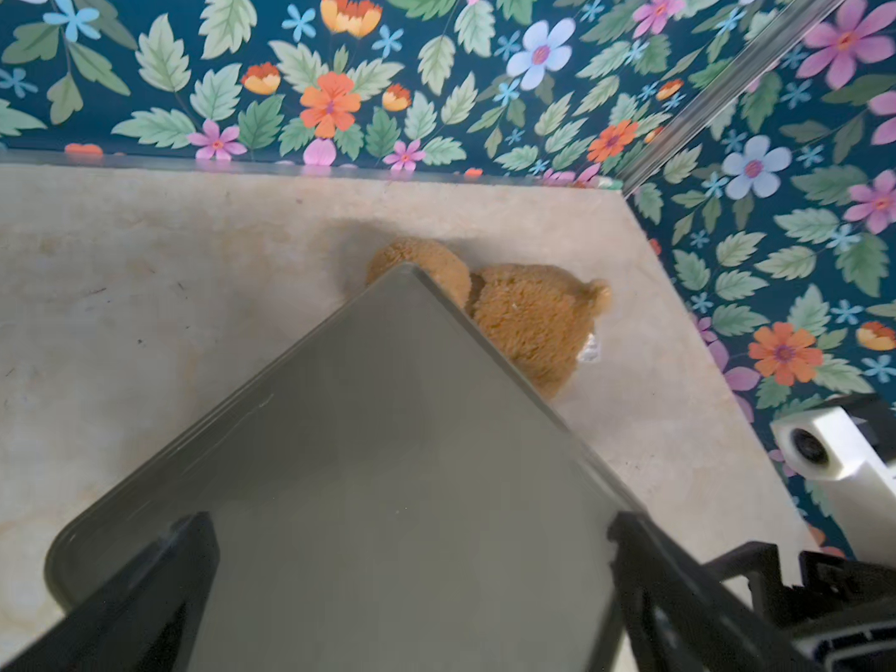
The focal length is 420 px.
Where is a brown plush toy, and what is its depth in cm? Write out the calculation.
Position in the image: (530, 305)
Opposite edges: (419, 238), (583, 345)
Span in the image = √((583 − 419)² + (345 − 238)²) = 196 px
Physical span ≈ 18.5 cm
Distance = focal length × physical span ÷ span in the image = 420 × 18.5 ÷ 196 = 39.6 cm
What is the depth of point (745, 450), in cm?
61.5
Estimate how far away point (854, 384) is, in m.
0.575
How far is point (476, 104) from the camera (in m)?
0.579
